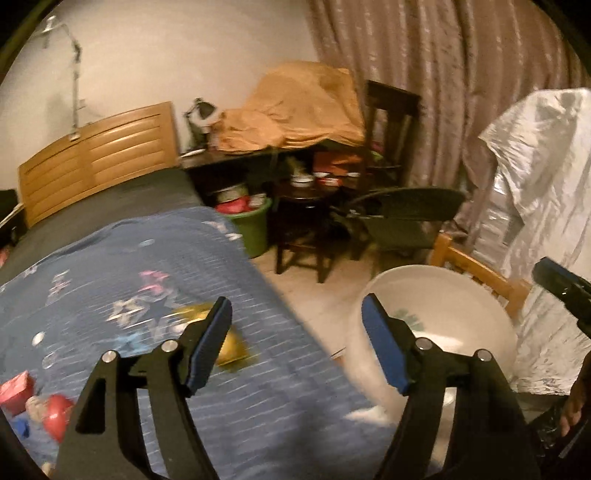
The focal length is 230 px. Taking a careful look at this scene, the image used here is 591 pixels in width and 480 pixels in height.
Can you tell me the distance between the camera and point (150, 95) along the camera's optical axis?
3.697 ft

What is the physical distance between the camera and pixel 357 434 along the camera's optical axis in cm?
14.9

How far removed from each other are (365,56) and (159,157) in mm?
1595

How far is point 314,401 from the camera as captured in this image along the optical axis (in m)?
0.185

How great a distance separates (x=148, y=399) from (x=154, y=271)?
0.264m

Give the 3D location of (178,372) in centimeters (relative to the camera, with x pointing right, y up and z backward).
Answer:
(-4.2, -4.5, -6.3)

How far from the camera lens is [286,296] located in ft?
3.439

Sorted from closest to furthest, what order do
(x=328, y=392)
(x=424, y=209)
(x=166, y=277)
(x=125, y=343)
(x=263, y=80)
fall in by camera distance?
1. (x=328, y=392)
2. (x=125, y=343)
3. (x=166, y=277)
4. (x=424, y=209)
5. (x=263, y=80)

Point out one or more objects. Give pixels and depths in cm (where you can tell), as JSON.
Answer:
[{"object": "blue quilt", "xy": [110, 295], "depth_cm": 31.9}, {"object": "gold wrapper", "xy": [229, 343]}, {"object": "white bucket", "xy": [443, 295], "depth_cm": 33.0}]

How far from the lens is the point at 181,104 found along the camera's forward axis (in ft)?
4.276

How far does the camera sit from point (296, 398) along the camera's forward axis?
189 mm

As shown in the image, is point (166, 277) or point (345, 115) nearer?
point (166, 277)

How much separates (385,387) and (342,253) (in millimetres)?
1173

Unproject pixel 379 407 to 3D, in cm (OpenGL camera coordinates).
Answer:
(8.4, -16.9, -17.8)

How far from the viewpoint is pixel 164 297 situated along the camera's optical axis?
318 mm

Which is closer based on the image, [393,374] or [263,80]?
[393,374]

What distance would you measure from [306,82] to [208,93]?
0.788 metres

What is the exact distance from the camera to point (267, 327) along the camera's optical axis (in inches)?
10.98
